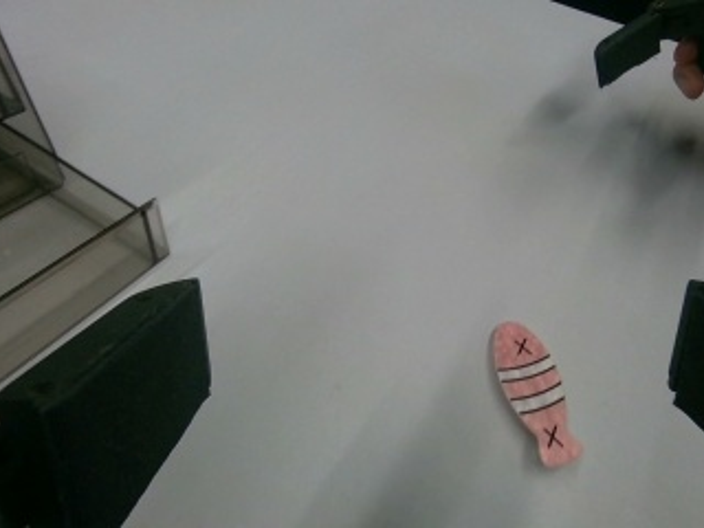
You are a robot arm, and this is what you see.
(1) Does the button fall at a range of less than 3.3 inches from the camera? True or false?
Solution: No button in this image
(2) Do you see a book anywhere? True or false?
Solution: False
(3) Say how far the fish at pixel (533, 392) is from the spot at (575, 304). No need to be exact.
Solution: 2 inches
